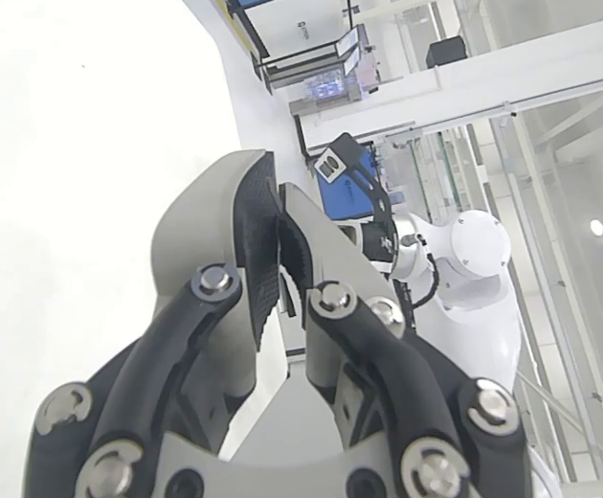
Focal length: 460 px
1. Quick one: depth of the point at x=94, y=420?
approx. 3.0 in
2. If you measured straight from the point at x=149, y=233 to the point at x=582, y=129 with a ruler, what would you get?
approx. 177.6 in
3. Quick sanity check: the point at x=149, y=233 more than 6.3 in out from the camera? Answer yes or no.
yes
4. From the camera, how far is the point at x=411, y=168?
approx. 175.3 in
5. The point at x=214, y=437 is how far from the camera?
approx. 3.8 in
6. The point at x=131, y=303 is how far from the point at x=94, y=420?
approx. 11.0 in
